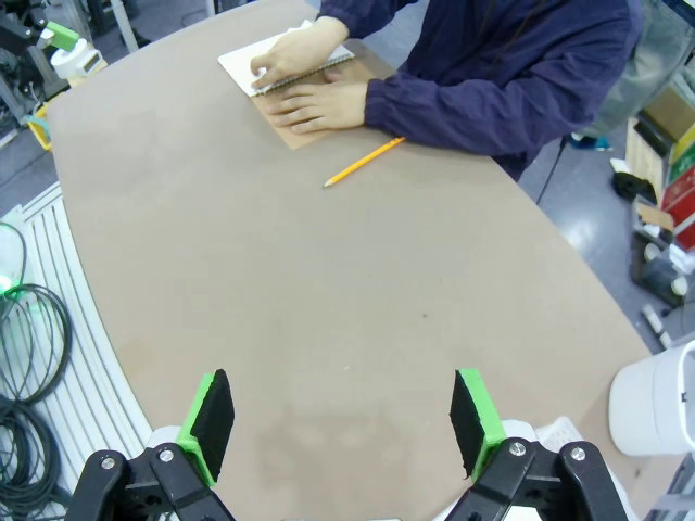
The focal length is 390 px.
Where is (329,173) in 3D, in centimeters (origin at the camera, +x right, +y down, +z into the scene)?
(-2.5, -13.6, 53.8)

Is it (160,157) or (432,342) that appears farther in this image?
(160,157)

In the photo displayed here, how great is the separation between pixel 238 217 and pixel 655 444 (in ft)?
1.977

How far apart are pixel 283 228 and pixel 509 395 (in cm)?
35.0

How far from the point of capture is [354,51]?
65.6 centimetres

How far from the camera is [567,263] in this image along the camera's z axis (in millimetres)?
504

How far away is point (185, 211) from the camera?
505 mm

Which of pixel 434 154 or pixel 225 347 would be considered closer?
pixel 225 347

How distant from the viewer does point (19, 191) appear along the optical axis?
1495mm

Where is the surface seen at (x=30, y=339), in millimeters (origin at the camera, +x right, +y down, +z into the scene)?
(-576, 124, 546)

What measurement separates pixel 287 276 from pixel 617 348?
463 millimetres

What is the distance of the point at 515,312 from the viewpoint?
47.1 cm

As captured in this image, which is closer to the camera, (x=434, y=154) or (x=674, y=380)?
(x=674, y=380)

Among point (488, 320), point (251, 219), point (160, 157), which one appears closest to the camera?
point (488, 320)

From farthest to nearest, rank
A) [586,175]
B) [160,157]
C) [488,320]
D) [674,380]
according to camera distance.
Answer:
[586,175], [160,157], [488,320], [674,380]

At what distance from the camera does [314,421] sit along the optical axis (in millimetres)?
410

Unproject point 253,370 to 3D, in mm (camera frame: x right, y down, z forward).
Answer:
(-106, 112, 429)

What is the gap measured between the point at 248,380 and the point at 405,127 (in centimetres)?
40.0

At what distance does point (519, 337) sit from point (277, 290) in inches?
12.01

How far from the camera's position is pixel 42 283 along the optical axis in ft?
1.943

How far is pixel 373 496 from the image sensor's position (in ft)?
1.245

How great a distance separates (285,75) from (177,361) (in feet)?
1.405

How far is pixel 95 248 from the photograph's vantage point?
18.77 inches
